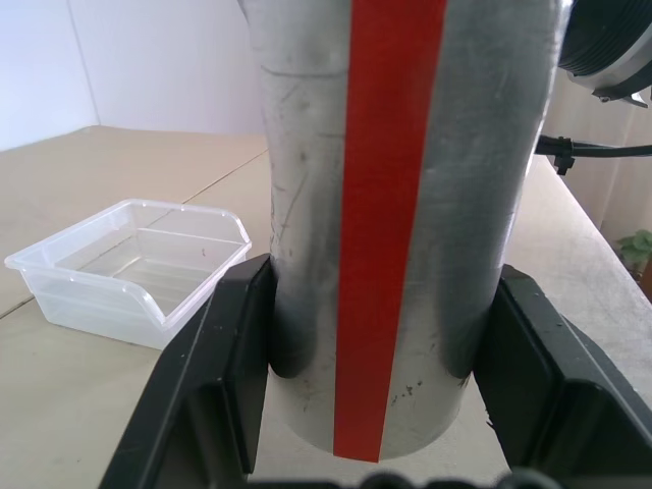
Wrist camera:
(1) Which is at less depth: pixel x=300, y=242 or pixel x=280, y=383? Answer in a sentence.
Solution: The closer one is pixel x=300, y=242.
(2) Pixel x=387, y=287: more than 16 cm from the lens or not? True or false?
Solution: False.
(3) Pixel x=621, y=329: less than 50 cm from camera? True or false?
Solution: True.
